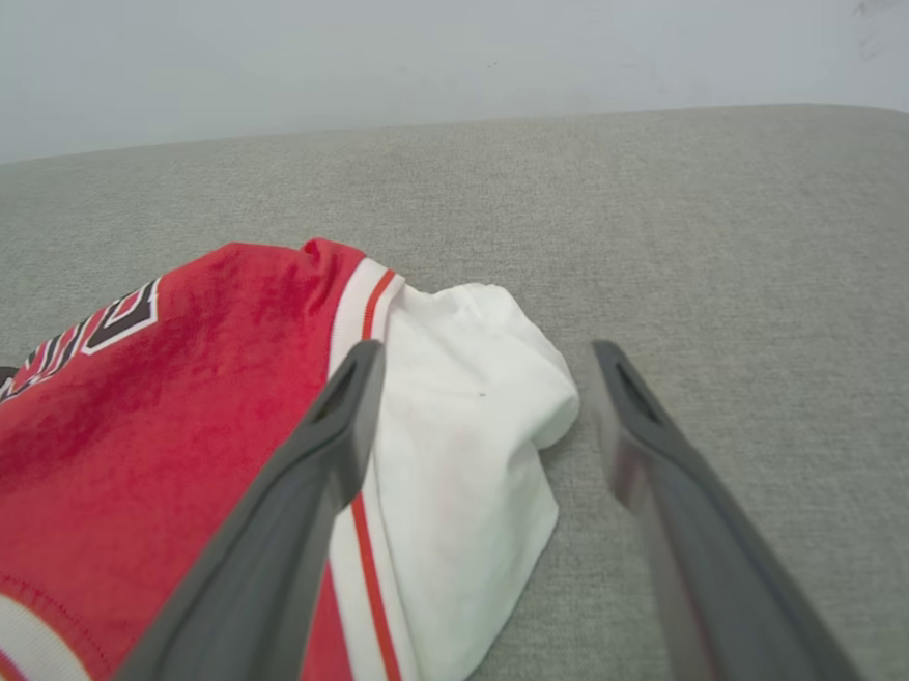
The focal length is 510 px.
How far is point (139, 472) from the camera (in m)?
0.158
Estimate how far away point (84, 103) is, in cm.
55.8
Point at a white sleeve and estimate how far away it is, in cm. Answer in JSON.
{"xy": [477, 407], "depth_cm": 15.8}
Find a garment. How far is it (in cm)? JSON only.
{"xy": [30, 485], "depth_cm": 15.4}
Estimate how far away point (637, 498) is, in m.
0.082
